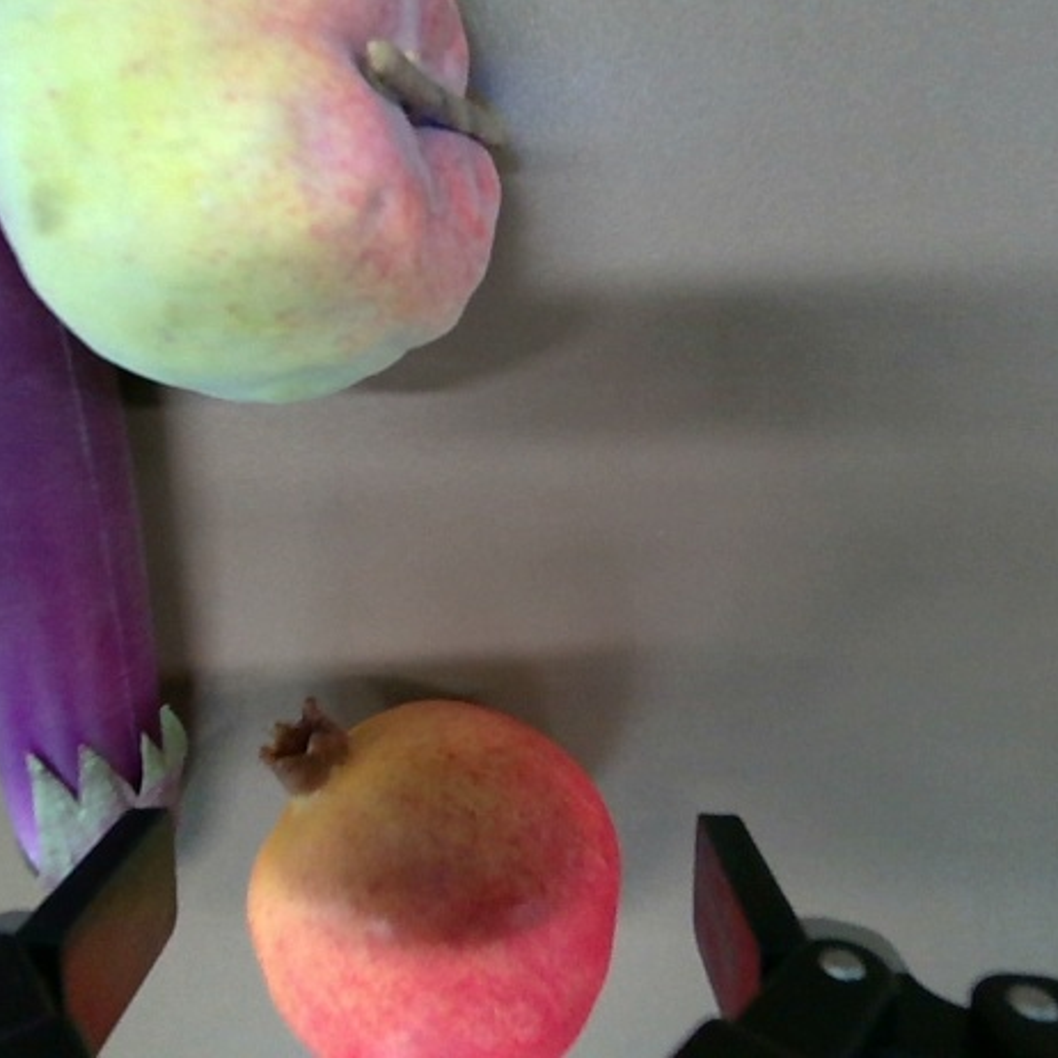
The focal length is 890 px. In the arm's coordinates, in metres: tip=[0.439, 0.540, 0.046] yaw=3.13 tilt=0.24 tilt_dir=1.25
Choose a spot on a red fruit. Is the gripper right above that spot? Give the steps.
Red fruit: at (436, 898)
Going straight down, the gripper lands at: (442, 834)
Error right in the image: about 0.000 m
Error up in the image: about -0.007 m
Image right, in the arm's axes = (cos(yaw), sin(yaw)) = (cos(3.13), sin(3.13)) = (-1.000, 0.012)
Image up, in the arm's axes = (-sin(yaw), cos(yaw)) = (-0.012, -1.000)
Move = error right * image right + error up * image up = 0.000 * (-1.000, 0.012) + (-0.007) * (-0.012, -1.000) = (0.000, 0.007) m
Goal = tip + move = (0.439, 0.540) + (0.000, 0.007) = (0.439, 0.547) m
Distance to move = sqrt(0.000^2 + 0.007^2) = 0.007 m
Lined up (within 0.02 m)? 0.007 < 0.02, so yes
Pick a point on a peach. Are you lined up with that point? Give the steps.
Peach: at (218, 179)
Going straight down, the gripper lands at: (442, 834)
Error right in the image: about -0.021 m
Error up in the image: about 0.114 m
Image right, in the arm's axes = (cos(yaw), sin(yaw)) = (cos(3.13), sin(3.13)) = (-1.000, 0.012)
Image up, in the arm's axes = (-sin(yaw), cos(yaw)) = (-0.012, -1.000)
Move = error right * image right + error up * image up = -0.021 * (-1.000, 0.012) + 0.114 * (-0.012, -1.000) = (0.020, -0.114) m
Goal = tip + move = (0.439, 0.540) + (0.020, -0.114) = (0.459, 0.426) m
Distance to move = sqrt(0.020^2 + (-0.114)^2) = 0.116 m
Lined up (within 0.02 m)? 0.116 >= 0.02, so no
